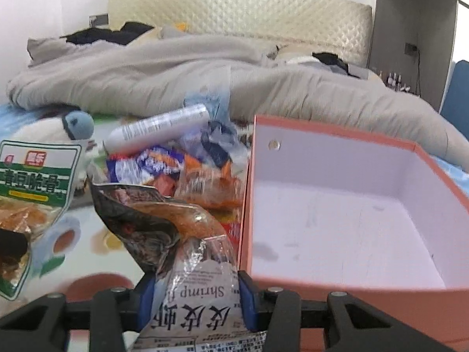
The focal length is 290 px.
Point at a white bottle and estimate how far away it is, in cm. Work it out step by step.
Position in the image: (134, 137)
Edge pixels: (103, 147), (209, 114)
Apparent size = sqrt((209 - 103)**2 + (147 - 114)**2) = 111 px
True size ~ 21.8 cm
Distance from the camera = focal length * true size / apparent size = 290 * 21.8 / 111 = 57.0 cm
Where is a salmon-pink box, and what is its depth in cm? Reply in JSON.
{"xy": [358, 213], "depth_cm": 42.5}
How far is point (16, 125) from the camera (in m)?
0.75
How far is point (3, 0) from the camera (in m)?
1.15
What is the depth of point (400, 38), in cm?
137.6
